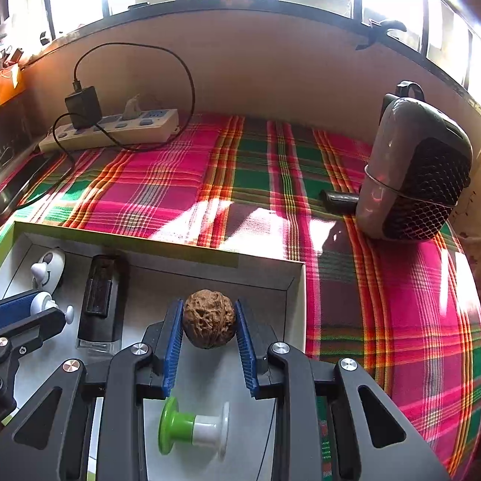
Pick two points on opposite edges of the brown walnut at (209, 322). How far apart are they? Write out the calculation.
Real span ≈ 3.0 cm
Opposite edges: (209, 289), (209, 348)
Apparent span = 348 − 289 = 59 px
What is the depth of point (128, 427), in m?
0.044
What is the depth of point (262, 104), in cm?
31.4
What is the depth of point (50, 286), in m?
0.138
